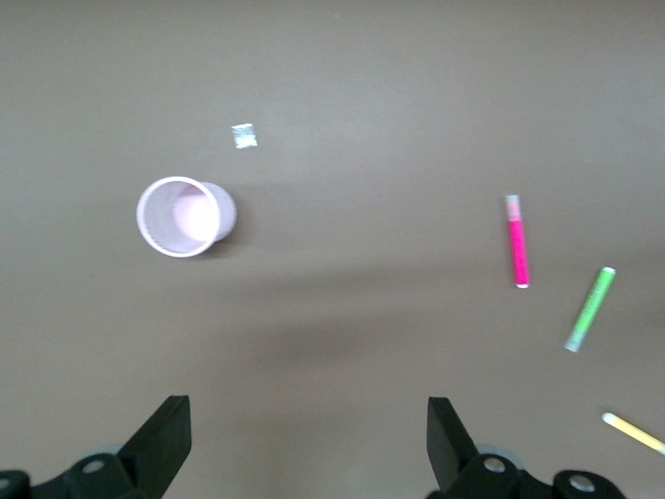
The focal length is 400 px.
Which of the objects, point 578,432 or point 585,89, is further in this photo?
point 578,432

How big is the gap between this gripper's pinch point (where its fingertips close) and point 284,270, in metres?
0.41

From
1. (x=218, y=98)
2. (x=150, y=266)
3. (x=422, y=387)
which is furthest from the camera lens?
(x=422, y=387)

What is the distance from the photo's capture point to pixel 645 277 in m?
0.58

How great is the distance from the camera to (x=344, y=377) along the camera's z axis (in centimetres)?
59.2

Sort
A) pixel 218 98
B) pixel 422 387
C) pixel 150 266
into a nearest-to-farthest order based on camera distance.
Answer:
1. pixel 218 98
2. pixel 150 266
3. pixel 422 387

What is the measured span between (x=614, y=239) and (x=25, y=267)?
82.8cm

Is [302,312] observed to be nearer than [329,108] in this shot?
No

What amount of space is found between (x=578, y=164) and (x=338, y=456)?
547 millimetres

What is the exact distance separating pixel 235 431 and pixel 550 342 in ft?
1.60

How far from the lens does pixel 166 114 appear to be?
20.71 inches

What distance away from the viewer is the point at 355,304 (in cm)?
57.4

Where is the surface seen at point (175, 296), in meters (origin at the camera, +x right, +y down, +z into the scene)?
(-0.227, 0.060, 0.566)

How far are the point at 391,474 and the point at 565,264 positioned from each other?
0.41m

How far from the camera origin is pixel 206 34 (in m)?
0.51

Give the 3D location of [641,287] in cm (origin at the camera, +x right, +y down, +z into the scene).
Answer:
(44.4, 4.8, 57.9)

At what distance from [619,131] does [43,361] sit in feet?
2.86

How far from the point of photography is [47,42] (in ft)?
1.67

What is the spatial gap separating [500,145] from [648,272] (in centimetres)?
29.0

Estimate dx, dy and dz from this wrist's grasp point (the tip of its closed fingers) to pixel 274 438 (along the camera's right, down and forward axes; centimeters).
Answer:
(-8.2, 21.6, 44.1)

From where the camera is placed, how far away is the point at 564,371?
0.60 metres

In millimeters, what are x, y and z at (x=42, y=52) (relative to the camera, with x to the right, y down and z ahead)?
(-375, -257, 510)

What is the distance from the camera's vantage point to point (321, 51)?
1.699 ft

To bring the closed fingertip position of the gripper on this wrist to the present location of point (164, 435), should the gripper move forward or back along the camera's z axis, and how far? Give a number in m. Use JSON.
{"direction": "back", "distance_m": 0.036}

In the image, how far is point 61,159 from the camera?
0.53m

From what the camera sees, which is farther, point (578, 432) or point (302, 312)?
point (578, 432)

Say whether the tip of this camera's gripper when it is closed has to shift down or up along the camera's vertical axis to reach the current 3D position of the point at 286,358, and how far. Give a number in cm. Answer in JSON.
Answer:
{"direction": "down", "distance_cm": 8.9}
